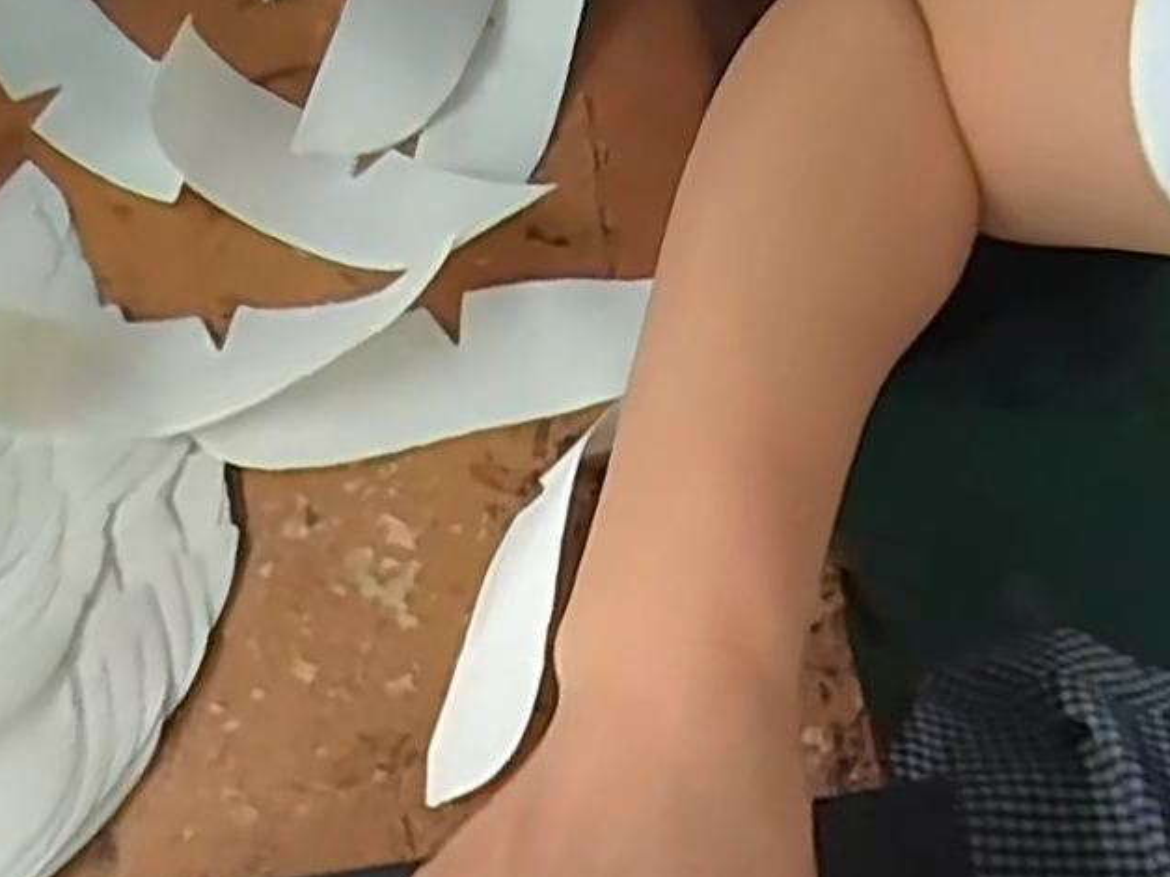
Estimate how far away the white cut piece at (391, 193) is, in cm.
49.3
